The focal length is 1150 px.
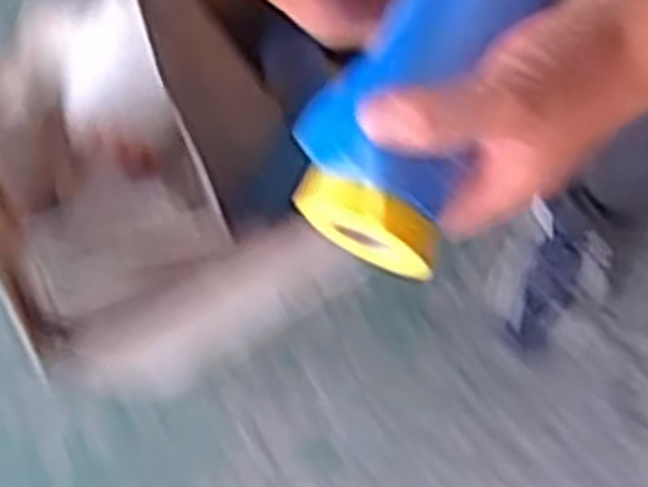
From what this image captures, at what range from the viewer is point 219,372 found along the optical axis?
1339 millimetres

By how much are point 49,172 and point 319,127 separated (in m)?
0.760

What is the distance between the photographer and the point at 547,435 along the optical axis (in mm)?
1315

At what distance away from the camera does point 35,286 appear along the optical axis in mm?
1069

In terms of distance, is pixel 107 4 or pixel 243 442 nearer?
pixel 107 4

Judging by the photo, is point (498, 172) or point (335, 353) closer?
point (498, 172)

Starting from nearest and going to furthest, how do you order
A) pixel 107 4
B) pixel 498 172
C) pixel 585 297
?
1. pixel 498 172
2. pixel 107 4
3. pixel 585 297

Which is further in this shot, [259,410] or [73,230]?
[259,410]

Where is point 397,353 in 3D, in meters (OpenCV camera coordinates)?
(0.085, 0.127, 1.341)

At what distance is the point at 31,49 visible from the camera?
3.566 feet

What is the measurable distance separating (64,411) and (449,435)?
451 mm

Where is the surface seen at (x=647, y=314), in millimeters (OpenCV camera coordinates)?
(363, 80, 1284)

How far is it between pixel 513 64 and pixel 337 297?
0.926 meters

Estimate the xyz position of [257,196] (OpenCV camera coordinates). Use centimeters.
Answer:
(-6.8, -4.9, 120.3)

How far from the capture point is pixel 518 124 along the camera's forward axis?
17.43 inches

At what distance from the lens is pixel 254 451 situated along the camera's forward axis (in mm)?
1329

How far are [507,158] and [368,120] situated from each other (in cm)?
5.9

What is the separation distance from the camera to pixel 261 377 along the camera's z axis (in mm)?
1344

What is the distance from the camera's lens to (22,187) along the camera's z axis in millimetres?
1141

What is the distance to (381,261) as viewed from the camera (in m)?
0.490

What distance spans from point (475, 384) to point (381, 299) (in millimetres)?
146

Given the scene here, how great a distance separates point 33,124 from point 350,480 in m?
0.526

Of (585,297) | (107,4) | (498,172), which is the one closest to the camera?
(498,172)
